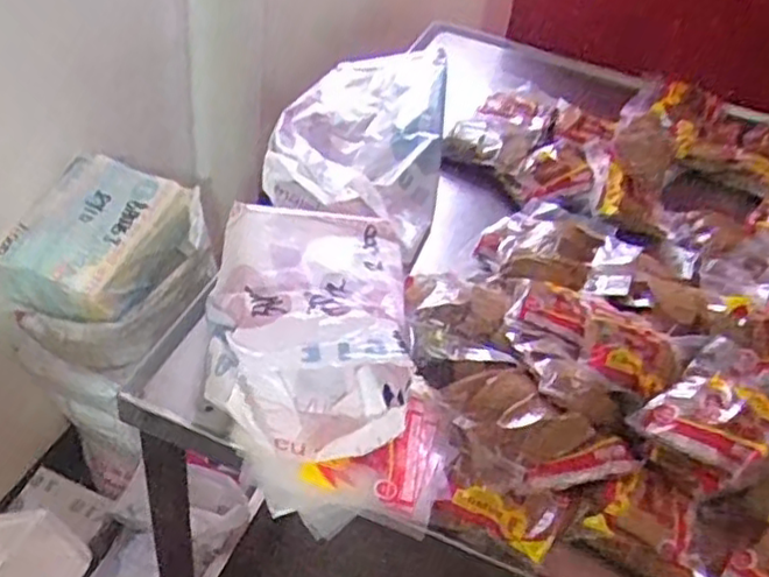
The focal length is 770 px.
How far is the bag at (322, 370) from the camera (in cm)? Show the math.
Endpoints: (324, 212), (315, 536)
Physical span ≈ 33.9 cm
Span in the image = √((324 - 315)² + (536 - 212)²) = 324 px
Distance = focal length × physical span / span in the image = 770 × 33.9 / 324 = 80.6 cm
